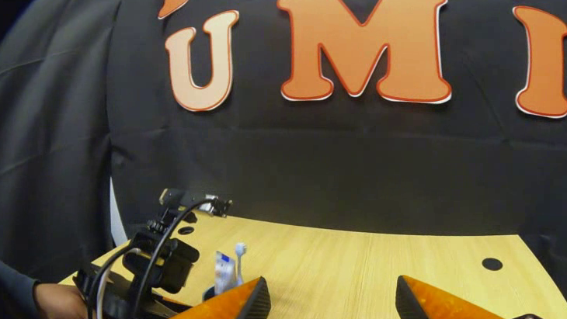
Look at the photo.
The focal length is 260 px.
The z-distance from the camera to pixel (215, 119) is 67.9 centimetres.
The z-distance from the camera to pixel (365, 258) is 52.1 centimetres.
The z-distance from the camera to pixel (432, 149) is 48.3 centimetres.
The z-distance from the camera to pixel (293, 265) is 53.2 centimetres.
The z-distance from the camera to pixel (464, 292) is 33.7 centimetres.
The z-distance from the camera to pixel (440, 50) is 38.9 centimetres.
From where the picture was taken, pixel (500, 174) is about 42.4 centimetres away.
